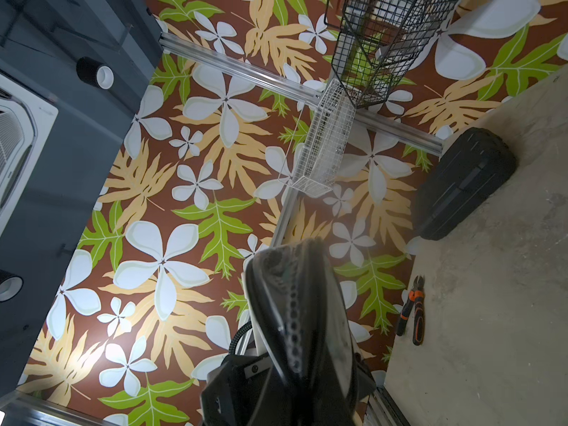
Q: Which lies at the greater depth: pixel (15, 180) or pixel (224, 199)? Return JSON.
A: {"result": "pixel (15, 180)"}
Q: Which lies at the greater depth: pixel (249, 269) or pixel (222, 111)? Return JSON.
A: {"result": "pixel (222, 111)"}
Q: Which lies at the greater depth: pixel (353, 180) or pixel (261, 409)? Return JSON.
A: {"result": "pixel (353, 180)"}
